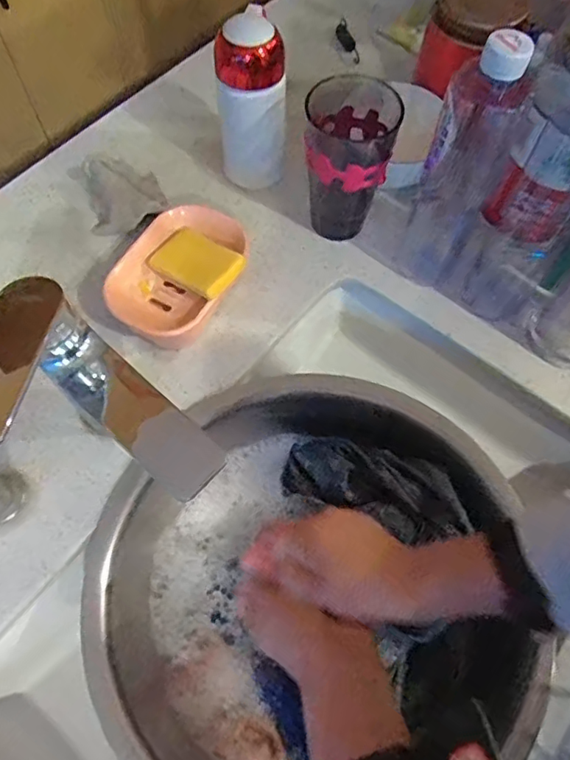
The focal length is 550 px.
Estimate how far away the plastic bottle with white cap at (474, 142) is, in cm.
47.5
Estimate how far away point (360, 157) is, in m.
0.499
